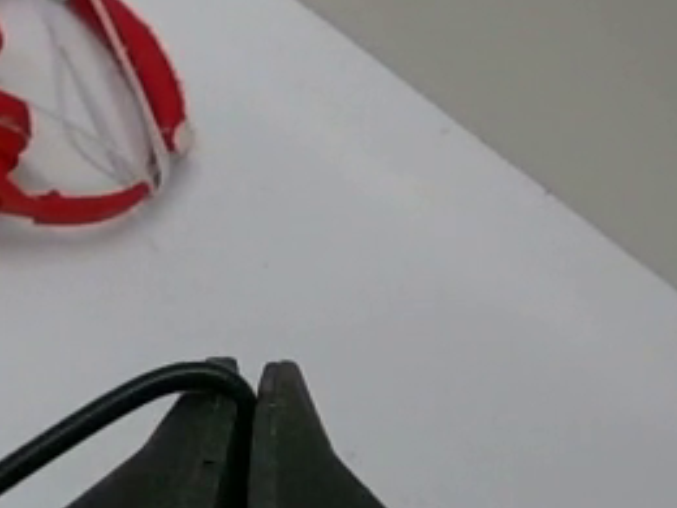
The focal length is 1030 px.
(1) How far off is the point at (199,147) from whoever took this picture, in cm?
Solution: Its depth is about 64.5 centimetres.
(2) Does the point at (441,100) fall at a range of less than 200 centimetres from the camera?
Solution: Yes.
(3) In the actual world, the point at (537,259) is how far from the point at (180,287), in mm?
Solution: Roughly 284 millimetres in a straight line.
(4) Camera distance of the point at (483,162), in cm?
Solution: Maybe 76.6 centimetres.
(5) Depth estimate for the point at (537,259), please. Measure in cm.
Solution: It's 75.2 centimetres away.
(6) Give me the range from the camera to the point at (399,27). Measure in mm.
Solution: It's roughly 726 millimetres from the lens.
